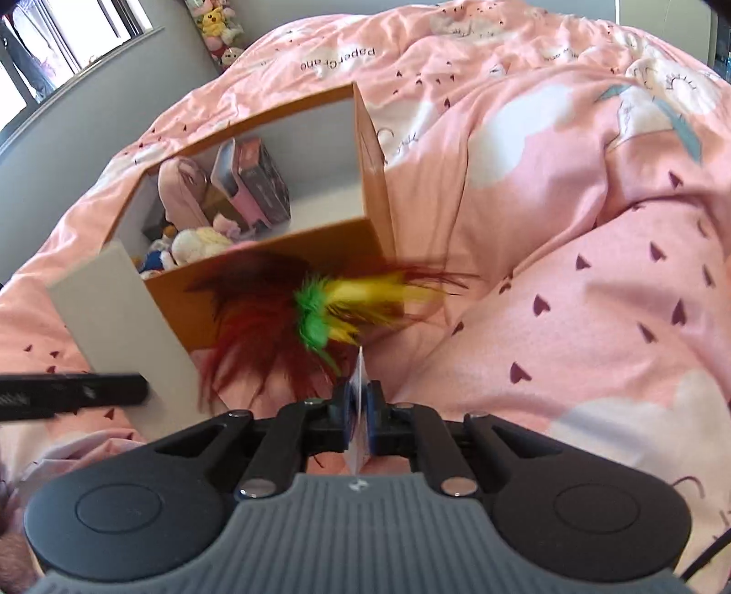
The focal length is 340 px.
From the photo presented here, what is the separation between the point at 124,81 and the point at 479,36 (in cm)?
175.9

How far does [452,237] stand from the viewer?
283 millimetres

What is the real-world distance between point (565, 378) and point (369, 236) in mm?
133

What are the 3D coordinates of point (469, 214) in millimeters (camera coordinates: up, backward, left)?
(76, -264, -89)

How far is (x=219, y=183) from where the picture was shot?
31.1 cm

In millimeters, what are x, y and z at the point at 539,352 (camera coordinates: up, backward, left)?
(-21, -144, -84)

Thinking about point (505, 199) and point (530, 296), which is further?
point (505, 199)

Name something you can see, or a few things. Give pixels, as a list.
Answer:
- orange box (375, 183)
- feather toy (315, 311)

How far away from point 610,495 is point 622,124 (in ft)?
0.84

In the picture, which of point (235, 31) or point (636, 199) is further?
point (235, 31)

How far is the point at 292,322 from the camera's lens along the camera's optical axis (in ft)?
0.67

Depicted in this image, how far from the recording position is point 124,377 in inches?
6.05

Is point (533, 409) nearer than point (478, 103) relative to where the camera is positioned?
Yes

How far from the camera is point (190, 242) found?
29.7cm

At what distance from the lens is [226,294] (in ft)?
0.79

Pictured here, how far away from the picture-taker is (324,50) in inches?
24.30

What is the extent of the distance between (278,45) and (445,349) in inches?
45.77

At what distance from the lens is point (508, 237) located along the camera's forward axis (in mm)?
224
